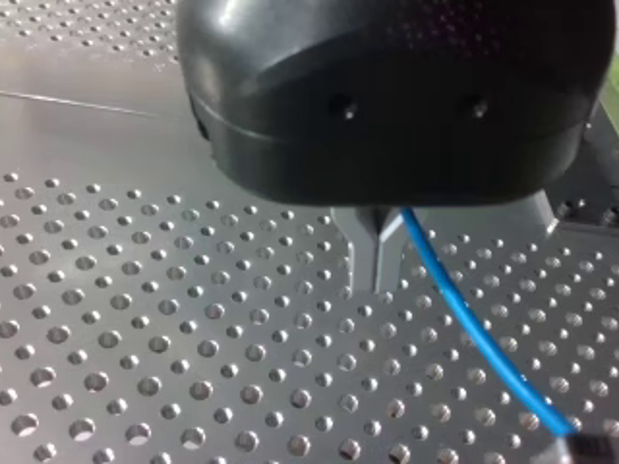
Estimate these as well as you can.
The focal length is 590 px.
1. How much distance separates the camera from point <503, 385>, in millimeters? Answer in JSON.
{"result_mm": 260}
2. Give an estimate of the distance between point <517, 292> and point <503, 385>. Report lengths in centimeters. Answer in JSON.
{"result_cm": 6.1}
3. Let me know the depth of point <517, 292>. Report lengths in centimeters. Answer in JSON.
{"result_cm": 30.3}
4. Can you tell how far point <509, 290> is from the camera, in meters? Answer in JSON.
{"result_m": 0.303}
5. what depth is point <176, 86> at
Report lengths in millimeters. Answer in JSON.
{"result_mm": 385}
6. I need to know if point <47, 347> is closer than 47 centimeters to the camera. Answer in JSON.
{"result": true}
